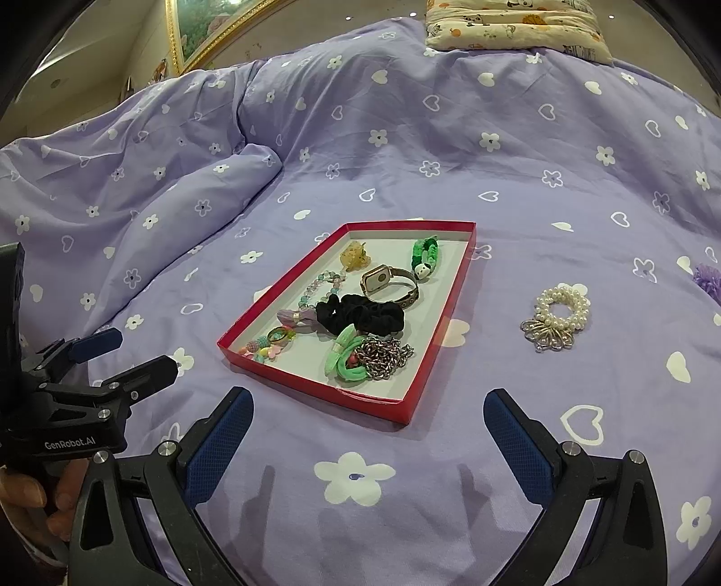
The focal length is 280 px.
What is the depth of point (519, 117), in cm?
39.1
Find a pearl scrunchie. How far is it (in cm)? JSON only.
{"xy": [567, 295], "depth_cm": 22.6}
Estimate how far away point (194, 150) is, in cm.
66.6
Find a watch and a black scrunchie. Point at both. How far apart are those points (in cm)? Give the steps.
Watch: at (376, 279), depth ≈ 31.0 cm
Black scrunchie: at (369, 316), depth ≈ 24.5 cm
Offset across the image ≈ 4.0 cm
Depth offset = 31.0 − 24.5 = 6.5 cm
Distance = √(offset across the image² + depth offset²) = √(4.0² + 6.5²) = 7.6 cm
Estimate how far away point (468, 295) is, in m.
0.275
